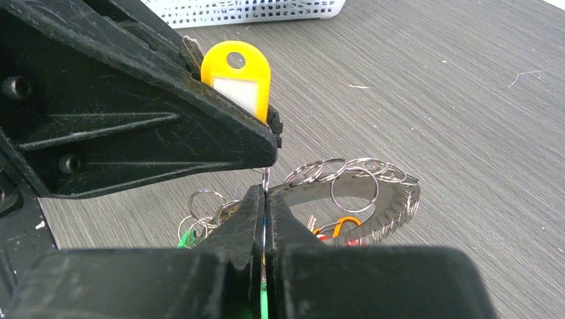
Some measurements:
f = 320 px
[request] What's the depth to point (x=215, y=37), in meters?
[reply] 0.446 m
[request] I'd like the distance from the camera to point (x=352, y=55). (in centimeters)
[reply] 42.5 cm
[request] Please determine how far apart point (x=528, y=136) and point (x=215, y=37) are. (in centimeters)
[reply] 40.6 cm
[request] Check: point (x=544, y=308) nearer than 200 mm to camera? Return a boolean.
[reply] False
